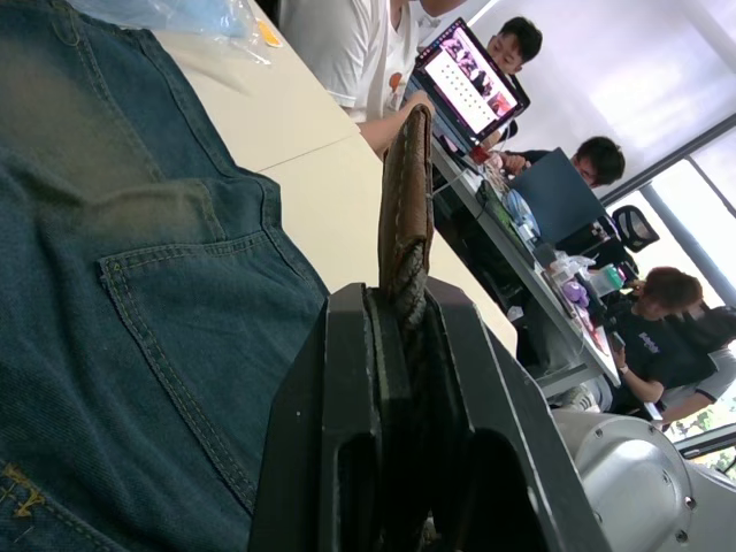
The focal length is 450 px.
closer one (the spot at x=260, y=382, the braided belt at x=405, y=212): the braided belt at x=405, y=212
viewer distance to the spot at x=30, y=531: 6 inches
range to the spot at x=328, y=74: 34 inches
